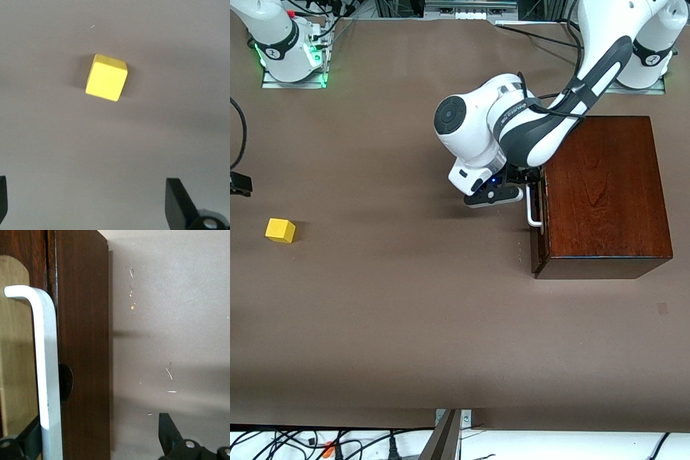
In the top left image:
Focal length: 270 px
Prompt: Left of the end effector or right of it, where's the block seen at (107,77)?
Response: Right.

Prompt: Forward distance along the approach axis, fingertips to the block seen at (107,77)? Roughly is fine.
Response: 0.23 metres.

